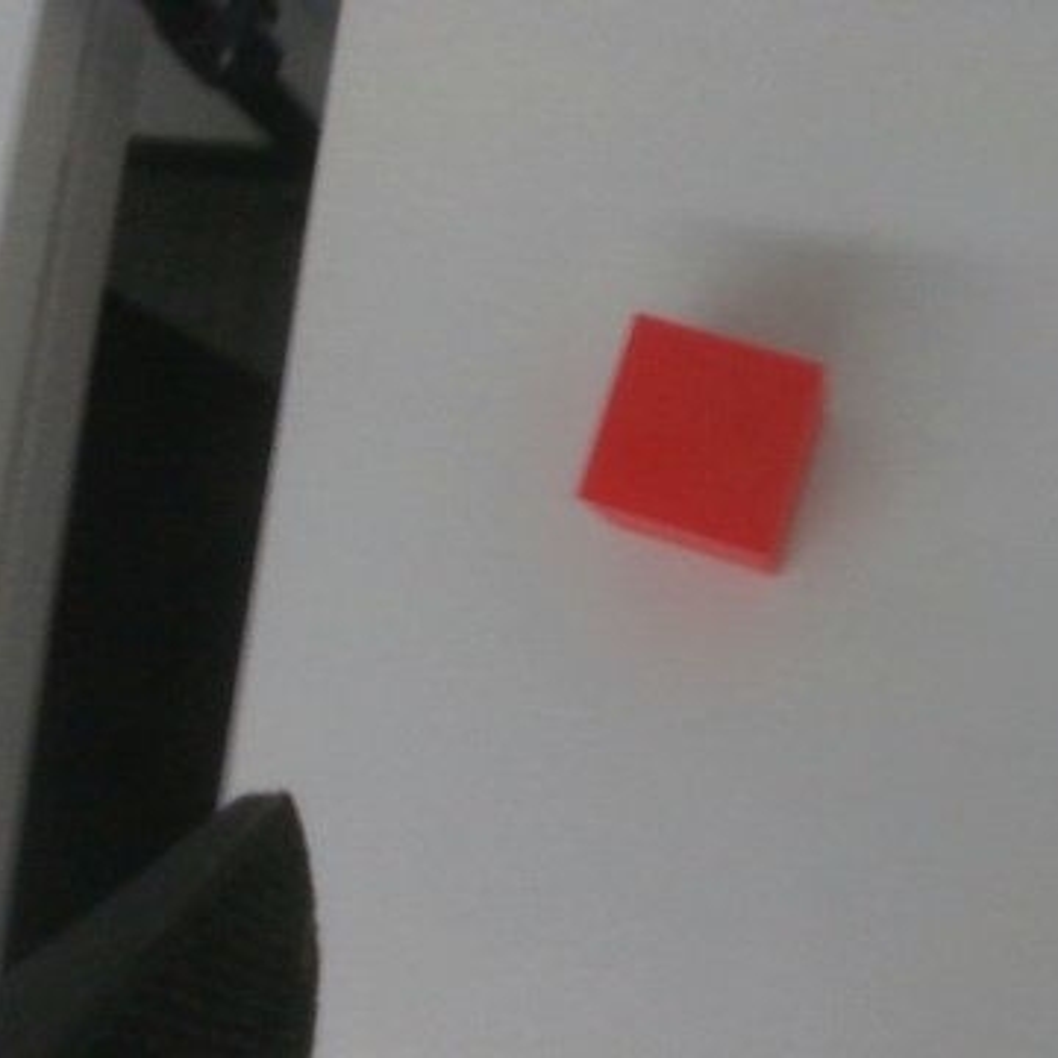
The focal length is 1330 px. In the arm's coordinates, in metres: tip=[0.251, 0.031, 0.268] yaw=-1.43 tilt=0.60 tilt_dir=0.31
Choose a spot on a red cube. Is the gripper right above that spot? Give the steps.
Red cube: at (718, 401)
Where the gripper would land: (823, 820)
Gap right in the picture ≈ -0.018 m
Gap up in the picture ≈ 0.102 m
Picture right, in the arm's axes = (cos(yaw), sin(yaw)) = (cos(-1.43), sin(-1.43)) = (0.140, -0.990)
Picture up, in the arm's axes = (-sin(yaw), cos(yaw)) = (0.990, 0.140)
Move = gap right · picture right + gap up · picture up = -0.018 · (0.140, -0.990) + 0.102 · (0.990, 0.140) = (0.098, 0.032) m
Goal = tip + move = (0.251, 0.031) + (0.098, 0.032) = (0.349, 0.063) m
Distance to move = √(0.098² + 0.032²) = 0.103 m
Lined up (within 0.02 m)? 0.103 ≥ 0.02, so no
